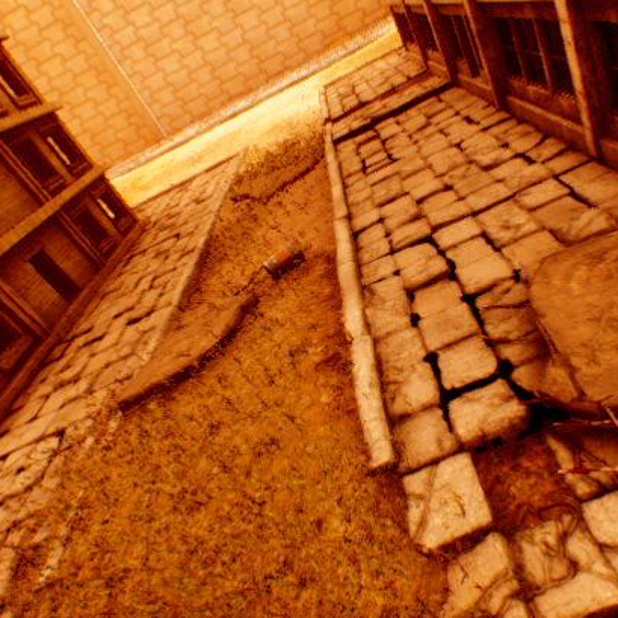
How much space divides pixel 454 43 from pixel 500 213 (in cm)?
1052

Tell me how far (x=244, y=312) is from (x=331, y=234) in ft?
9.97

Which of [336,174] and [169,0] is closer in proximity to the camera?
[336,174]

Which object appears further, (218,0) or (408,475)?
(218,0)

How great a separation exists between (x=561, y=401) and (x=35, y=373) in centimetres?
1529

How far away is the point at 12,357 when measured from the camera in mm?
15536

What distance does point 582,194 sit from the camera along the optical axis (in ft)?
25.1

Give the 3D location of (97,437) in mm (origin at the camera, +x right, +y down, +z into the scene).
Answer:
(-4182, 2561, 10529)

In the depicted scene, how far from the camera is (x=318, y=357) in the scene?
7.63 m

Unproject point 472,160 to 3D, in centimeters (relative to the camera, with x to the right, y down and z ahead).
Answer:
(392, -354, 1096)

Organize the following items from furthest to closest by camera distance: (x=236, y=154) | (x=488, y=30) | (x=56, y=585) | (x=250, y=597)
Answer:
(x=236, y=154) → (x=488, y=30) → (x=56, y=585) → (x=250, y=597)

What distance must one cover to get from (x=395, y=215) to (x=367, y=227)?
0.73 m

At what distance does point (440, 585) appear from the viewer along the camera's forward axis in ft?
14.5

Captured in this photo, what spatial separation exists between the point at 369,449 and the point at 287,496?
1098 millimetres

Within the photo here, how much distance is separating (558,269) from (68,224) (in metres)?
19.3

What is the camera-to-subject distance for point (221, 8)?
4122cm

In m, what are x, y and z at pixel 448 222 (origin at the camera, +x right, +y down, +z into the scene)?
(2.76, -1.70, 9.14)

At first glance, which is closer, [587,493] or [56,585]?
[587,493]

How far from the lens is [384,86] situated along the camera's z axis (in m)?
22.5

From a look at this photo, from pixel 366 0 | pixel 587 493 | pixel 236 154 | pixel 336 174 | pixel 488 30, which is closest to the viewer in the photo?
pixel 587 493

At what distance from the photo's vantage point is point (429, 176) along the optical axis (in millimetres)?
11431

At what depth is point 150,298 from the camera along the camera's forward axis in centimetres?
1609

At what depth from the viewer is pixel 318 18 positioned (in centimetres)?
4133
